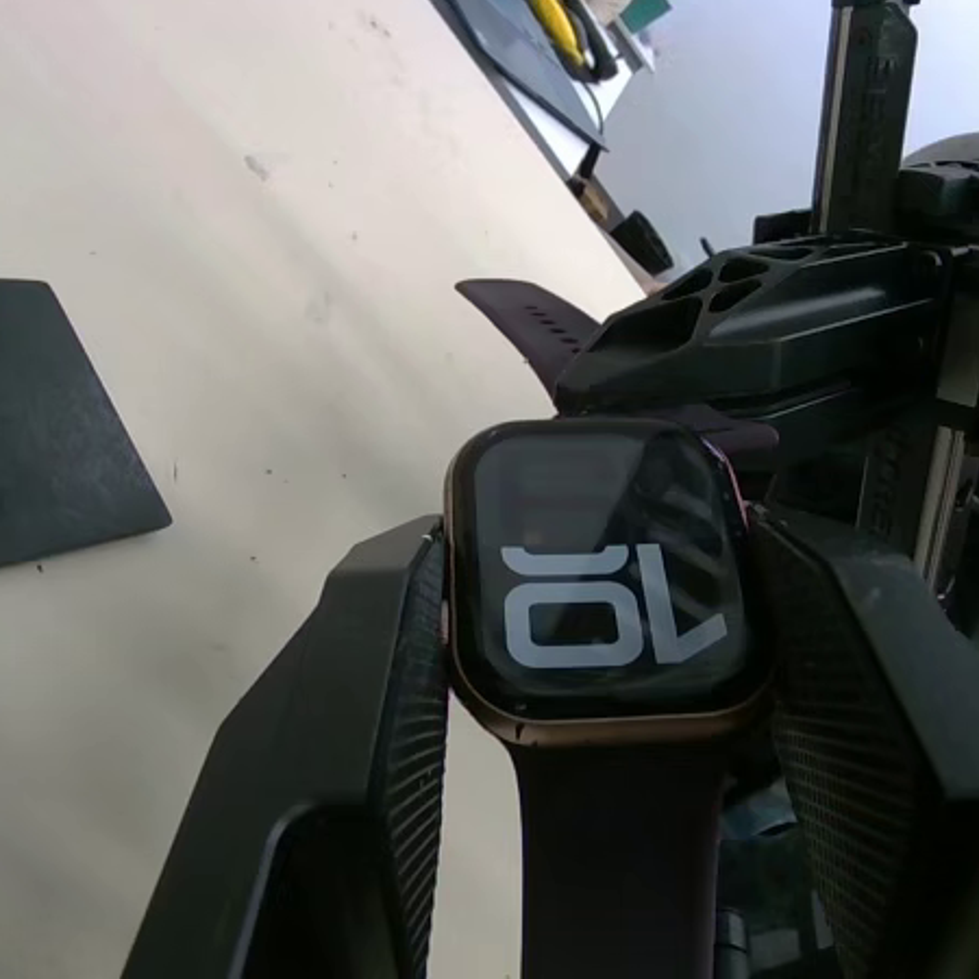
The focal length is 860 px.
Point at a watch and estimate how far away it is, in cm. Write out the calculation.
Pixel: (608, 647)
Opposite edges: (463, 701), (765, 695)
Size in the image = sqrt((765 - 463)**2 + (701 - 695)**2) = 302 px
Actual size ~ 3.0 cm
Distance from the camera = focal length * actual size / size in the image = 860 * 3.0 / 302 = 8.5 cm
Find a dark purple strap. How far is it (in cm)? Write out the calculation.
Pixel: (616, 816)
Opposite edges: (525, 862), (714, 862)
Size in the image = 714 - 525 = 189 px
Actual size ~ 2.0 cm
Distance from the camera = focal length * actual size / size in the image = 860 * 2.0 / 189 = 9.1 cm
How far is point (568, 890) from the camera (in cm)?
8.8
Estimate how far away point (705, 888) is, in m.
0.088
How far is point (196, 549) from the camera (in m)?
0.198
